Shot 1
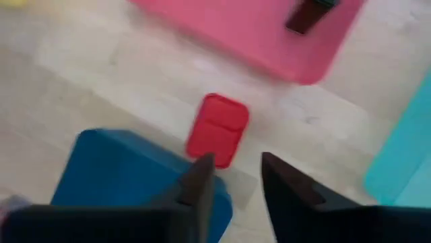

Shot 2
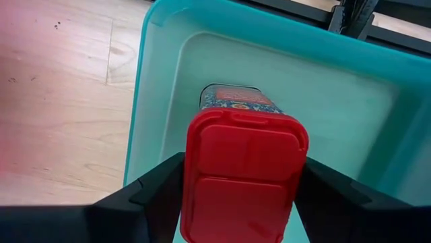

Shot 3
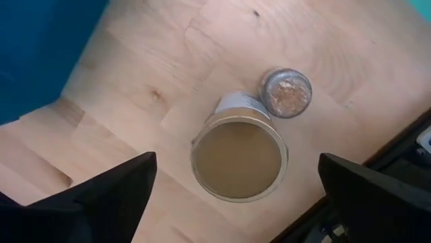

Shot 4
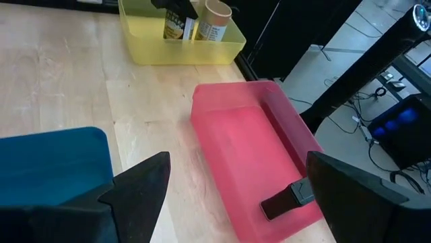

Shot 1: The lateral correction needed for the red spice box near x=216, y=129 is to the left.
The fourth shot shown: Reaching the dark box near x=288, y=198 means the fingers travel 3.4 inches to the right, 5.6 inches down and 5.6 inches forward.
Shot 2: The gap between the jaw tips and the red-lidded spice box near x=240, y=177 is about 0.8 inches.
